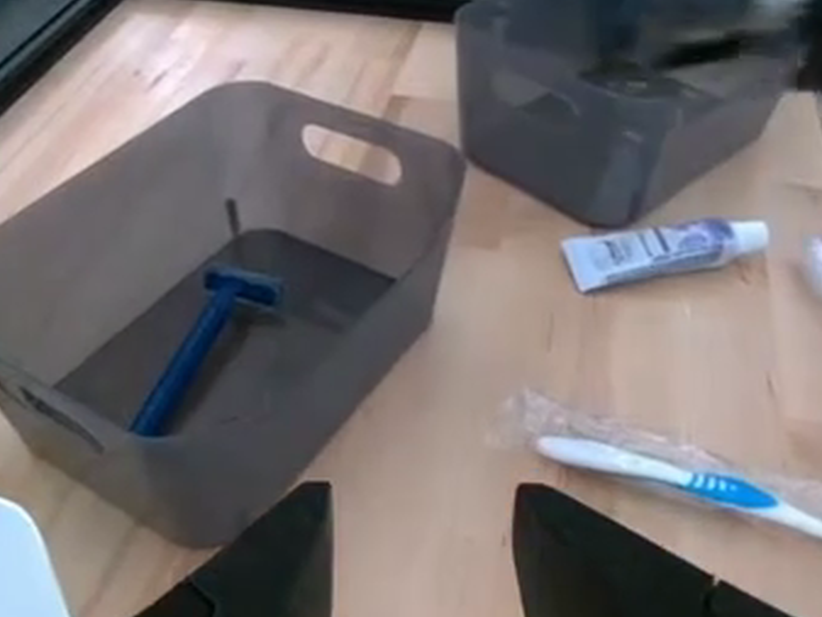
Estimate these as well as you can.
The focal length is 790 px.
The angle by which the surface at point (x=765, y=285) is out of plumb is 90°.
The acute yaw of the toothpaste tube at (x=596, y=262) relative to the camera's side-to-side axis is 3°.
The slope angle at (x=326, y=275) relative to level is 2°.
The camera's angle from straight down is 47°.
